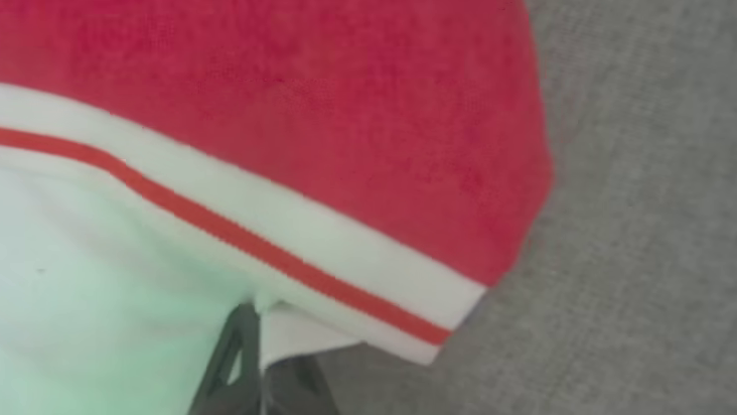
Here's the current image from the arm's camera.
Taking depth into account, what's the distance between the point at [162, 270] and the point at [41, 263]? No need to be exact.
0.03 m
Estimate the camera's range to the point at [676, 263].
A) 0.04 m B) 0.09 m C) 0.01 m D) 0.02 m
B
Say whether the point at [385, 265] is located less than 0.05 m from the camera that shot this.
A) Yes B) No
B
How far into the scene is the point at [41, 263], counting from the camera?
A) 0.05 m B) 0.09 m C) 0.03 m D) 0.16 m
B
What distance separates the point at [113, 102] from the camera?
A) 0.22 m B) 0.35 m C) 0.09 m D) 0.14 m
C
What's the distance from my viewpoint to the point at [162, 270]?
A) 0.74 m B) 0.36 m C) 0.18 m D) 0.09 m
D
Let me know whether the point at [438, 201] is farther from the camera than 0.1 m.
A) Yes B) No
B
